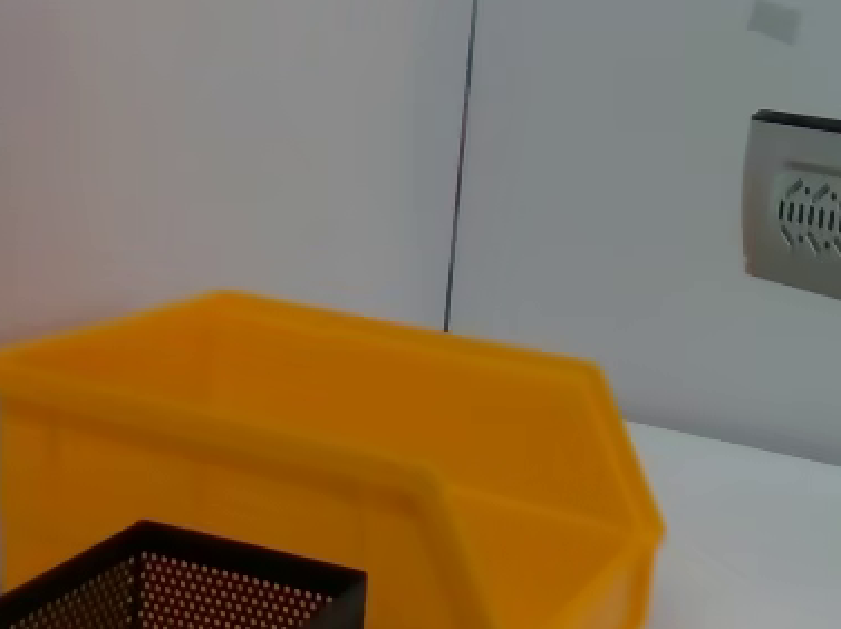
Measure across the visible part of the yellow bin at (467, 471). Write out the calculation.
Physical size ≈ 23.8 cm
Edges: (3, 423), (655, 552)
Apparent size = √((655 − 3)² + (552 − 423)²) = 665 px
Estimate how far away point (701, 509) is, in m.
0.719
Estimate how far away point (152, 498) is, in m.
0.457
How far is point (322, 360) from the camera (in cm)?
57.2
